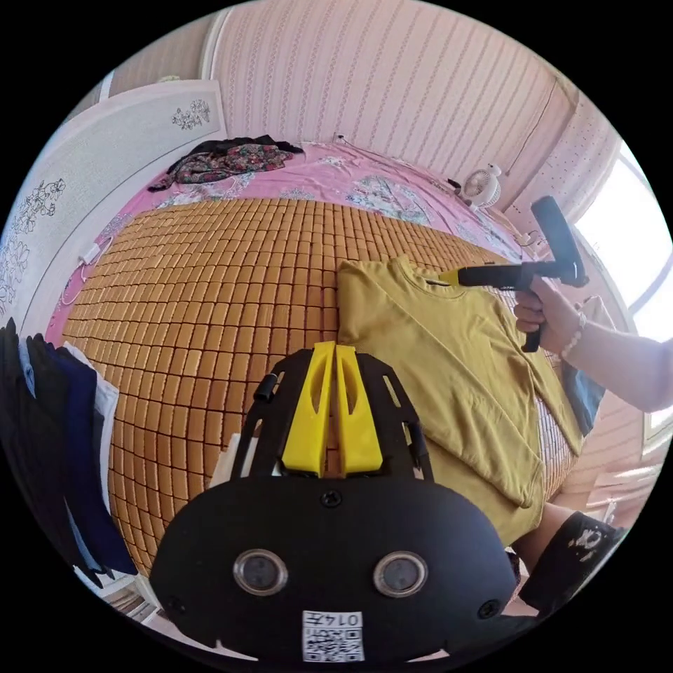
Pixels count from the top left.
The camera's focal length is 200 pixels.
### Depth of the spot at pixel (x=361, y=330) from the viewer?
Depth: 26.5 cm.

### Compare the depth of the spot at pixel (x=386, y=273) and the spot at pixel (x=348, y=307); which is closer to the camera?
The spot at pixel (x=348, y=307) is nearer the lens.

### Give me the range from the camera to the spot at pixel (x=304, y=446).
The spot at pixel (x=304, y=446) sits about 6.5 cm away.

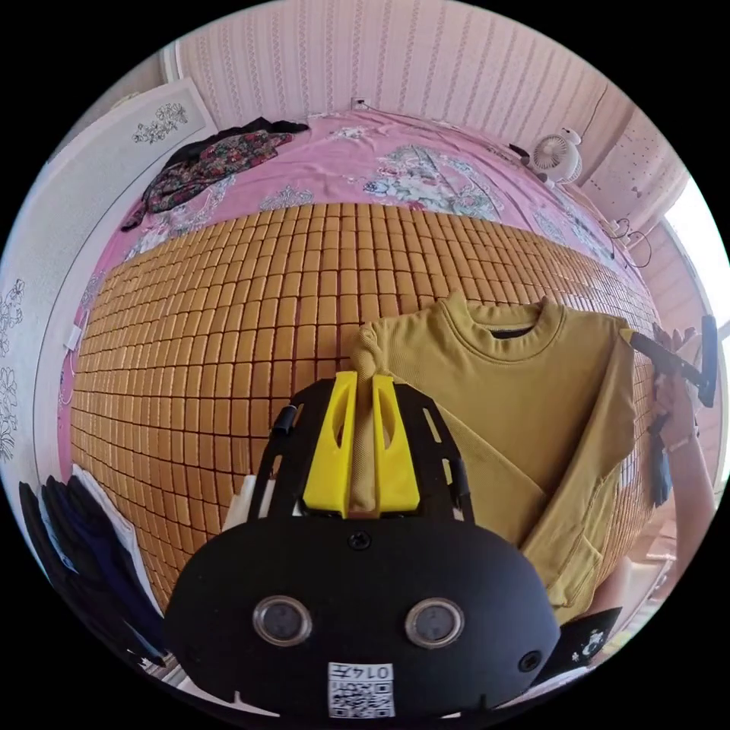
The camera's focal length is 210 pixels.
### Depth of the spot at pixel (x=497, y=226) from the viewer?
Depth: 28.7 cm.

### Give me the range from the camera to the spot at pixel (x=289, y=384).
The spot at pixel (x=289, y=384) sits about 19.1 cm away.

